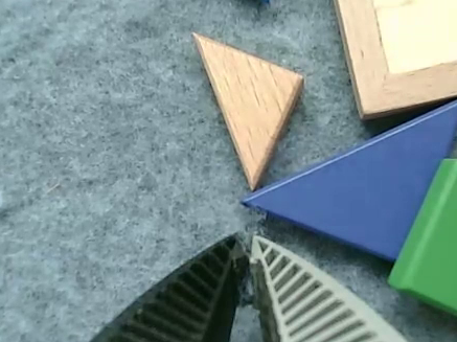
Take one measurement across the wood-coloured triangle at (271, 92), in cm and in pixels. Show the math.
Real size: about 2.4 cm
Opposite edges: (221, 112), (302, 81)
Size in the image = sqrt((302 - 221)^2 + (112 - 81)^2) = 87 px
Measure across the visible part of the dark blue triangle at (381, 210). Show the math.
Real size: about 2.9 cm
Opposite edges: (353, 149), (400, 251)
Size in the image = sqrt((400 - 353)^2 + (251 - 149)^2) = 112 px
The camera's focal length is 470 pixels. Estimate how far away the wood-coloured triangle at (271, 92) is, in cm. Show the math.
Distance = focal length * real size / size in the image = 470 * 2.4 / 87 = 13.0 cm
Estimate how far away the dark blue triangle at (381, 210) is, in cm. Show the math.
Distance = focal length * real size / size in the image = 470 * 2.9 / 112 = 12.2 cm
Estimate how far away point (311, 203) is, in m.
0.127
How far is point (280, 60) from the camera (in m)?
0.140
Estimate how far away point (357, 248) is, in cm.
12.7
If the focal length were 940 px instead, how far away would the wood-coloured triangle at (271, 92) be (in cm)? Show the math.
Distance = focal length * real size / size in the image = 940 * 2.4 / 87 = 25.9 cm
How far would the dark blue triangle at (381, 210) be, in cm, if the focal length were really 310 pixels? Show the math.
Distance = focal length * real size / size in the image = 310 * 2.9 / 112 = 8.0 cm
